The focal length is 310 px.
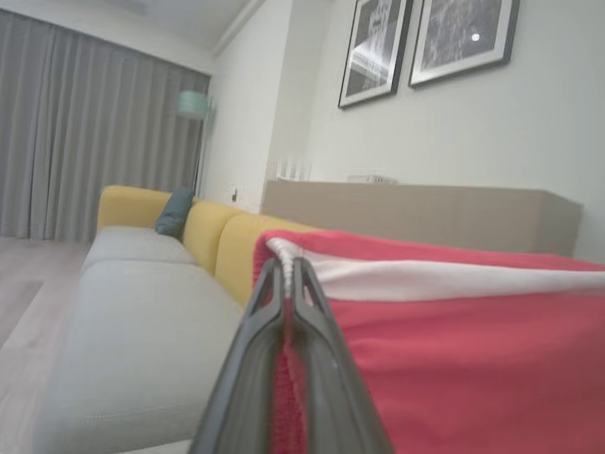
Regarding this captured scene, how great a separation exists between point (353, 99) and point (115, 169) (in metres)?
2.79

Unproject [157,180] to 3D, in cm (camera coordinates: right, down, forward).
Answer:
(-169.1, -54.8, 351.2)

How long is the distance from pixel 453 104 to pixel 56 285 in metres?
2.41

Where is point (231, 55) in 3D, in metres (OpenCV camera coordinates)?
(-0.690, -1.665, 3.004)

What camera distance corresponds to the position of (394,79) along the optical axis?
59.48 inches

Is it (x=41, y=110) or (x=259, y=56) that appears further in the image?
(x=41, y=110)

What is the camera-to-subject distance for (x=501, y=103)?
3.612 ft

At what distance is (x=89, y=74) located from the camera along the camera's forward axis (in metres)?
3.03

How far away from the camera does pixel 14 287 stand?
1.69 meters

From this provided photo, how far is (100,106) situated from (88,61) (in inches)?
17.31

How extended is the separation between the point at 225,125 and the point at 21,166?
6.706 feet

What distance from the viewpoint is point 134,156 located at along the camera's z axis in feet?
11.02

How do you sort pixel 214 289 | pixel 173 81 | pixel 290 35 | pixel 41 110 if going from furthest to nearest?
pixel 173 81 > pixel 41 110 > pixel 290 35 > pixel 214 289

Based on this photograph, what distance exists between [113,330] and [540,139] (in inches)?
53.74

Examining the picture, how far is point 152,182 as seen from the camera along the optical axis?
348.5cm

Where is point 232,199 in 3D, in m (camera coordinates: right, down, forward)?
(-0.568, -0.222, 2.494)

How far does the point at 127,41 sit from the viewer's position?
10.273ft

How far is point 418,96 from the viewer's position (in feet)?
4.63

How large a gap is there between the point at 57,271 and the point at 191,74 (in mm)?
2625

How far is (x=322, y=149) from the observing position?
200.1 centimetres

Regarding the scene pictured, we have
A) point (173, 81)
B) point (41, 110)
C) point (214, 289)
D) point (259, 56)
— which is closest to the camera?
point (214, 289)

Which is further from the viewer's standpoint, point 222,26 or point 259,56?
point 222,26

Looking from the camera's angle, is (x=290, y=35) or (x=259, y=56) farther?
(x=259, y=56)
